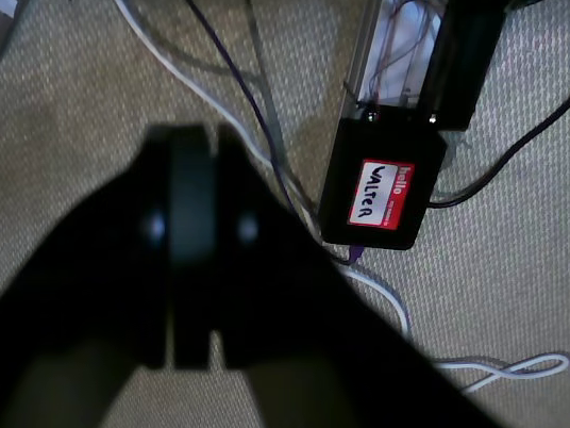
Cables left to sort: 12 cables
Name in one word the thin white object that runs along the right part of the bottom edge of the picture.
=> Cable
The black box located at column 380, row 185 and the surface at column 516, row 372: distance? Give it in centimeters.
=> 31.2
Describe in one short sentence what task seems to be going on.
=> The gripper is held above a fabric surface with wired electronics on it, but no clear task can be made out.
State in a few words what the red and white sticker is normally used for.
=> Showing a name
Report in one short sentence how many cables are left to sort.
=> There are 12 cables left to sort.
